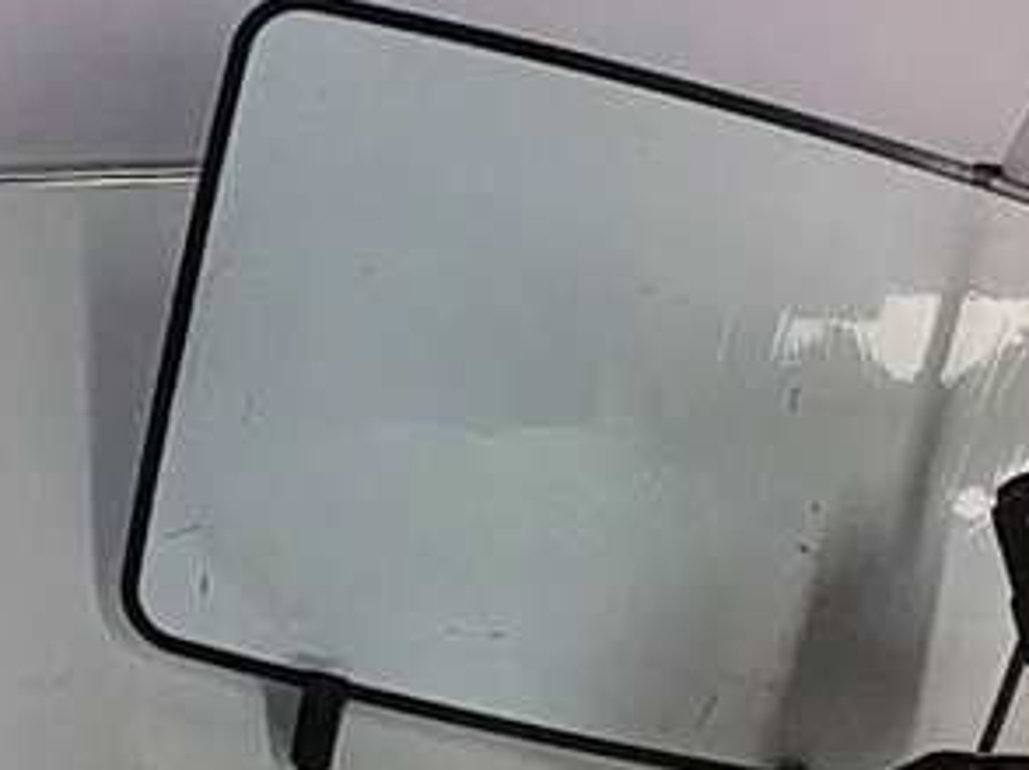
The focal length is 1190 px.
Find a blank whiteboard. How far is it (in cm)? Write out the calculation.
Location: (600, 400)
Edge pixels: (546, 734), (702, 91)
Size in the image = √((702 - 546)² + (734 - 91)²) = 662 px
Physical size ≈ 20.8 cm
Distance = focal length · physical size / size in the image = 1190 · 20.8 / 662 = 37.4 cm
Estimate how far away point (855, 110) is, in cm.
77.1
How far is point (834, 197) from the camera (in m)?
0.34
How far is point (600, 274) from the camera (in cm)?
34.7
